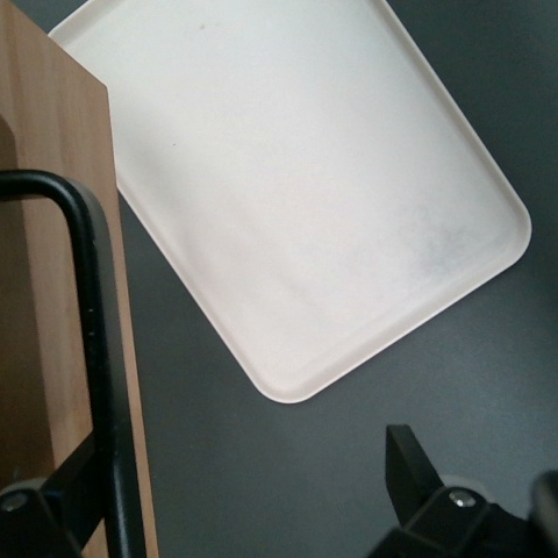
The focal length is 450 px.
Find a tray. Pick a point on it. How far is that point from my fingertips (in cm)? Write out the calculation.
Where the fingertips would meet: pixel (249, 433), depth ≈ 15.5 cm
Tray: pixel (303, 169), depth ≈ 37.8 cm
Forward = object depth − fingertip depth = 37.8 − 15.5 = 22.3 cm
Right of the fingertips ≈ 3.2 cm
Down from the fingertips ≈ -14.6 cm
Distance = √(forward² + right² + down²) = √(22.3² + 3.2² + (-14.6)²) = 26.8 cm
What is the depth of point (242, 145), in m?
0.38
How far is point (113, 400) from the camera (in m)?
0.12
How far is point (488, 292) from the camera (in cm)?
37.7
